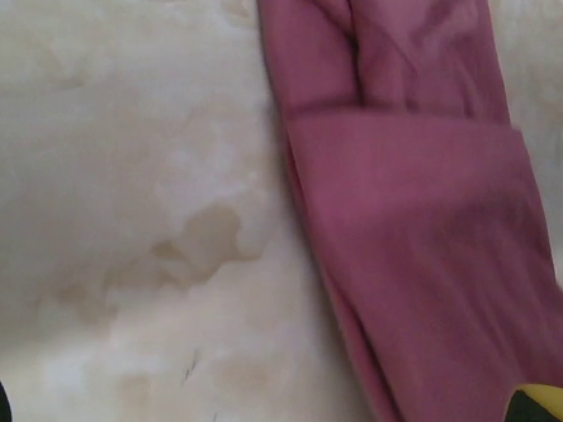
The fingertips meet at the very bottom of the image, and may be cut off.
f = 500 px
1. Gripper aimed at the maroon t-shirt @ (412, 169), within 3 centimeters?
No.
